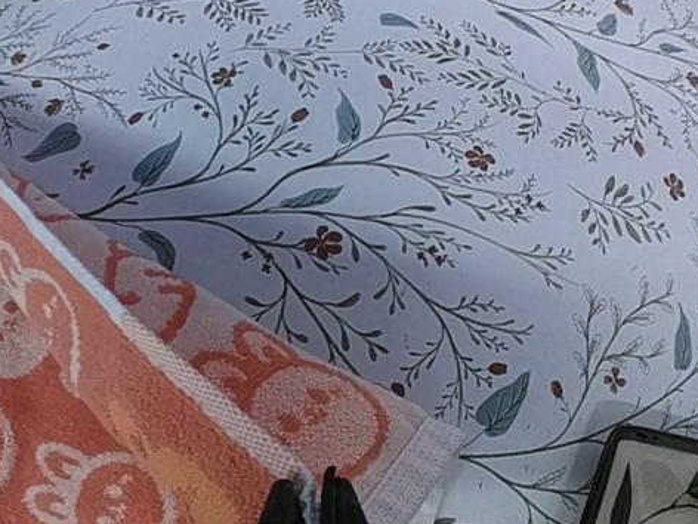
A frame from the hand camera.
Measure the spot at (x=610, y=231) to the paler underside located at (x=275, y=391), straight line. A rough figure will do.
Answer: 0.18 m
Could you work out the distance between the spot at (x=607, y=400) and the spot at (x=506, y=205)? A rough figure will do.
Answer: 0.11 m
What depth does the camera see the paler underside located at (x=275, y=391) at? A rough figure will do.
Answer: 0.18 m
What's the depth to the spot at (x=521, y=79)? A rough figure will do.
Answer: 0.26 m
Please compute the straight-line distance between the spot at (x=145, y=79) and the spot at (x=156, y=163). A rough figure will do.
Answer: 0.05 m
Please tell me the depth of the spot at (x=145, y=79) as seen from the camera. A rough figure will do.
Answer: 0.24 m
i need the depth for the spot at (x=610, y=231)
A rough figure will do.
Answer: 0.24 m
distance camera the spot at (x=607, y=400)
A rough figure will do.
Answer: 0.21 m
